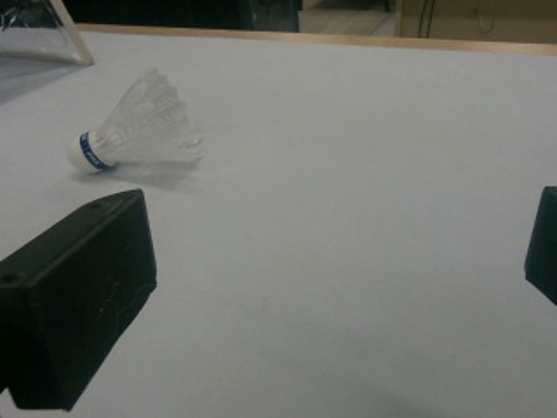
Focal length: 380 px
**Question:** What distance separates the spot at pixel column 470, row 39 from the camera (metres)?
**Answer:** 1.284 m

**Question:** What distance separates the spot at pixel column 183, row 373 from the camera (metres)?
**Answer:** 0.150 m

**Question:** What distance separates the spot at pixel column 154, row 79 from the camera (metres)?
**Answer:** 0.255 m

**Question:** What distance separates the spot at pixel column 223, row 251 from the camera (metres)?
**Answer:** 0.197 m

**Question:** What distance separates the spot at pixel column 536, row 188 from the camera (metres)?
**Answer:** 0.199 m

**Question:** What distance separates the spot at pixel column 315, row 368 from the camera (metres)?
**Answer:** 0.143 m

**Question:** For this image, determine the depth of the spot at pixel column 197, row 148. Report lengths in metres.
**Answer:** 0.276 m

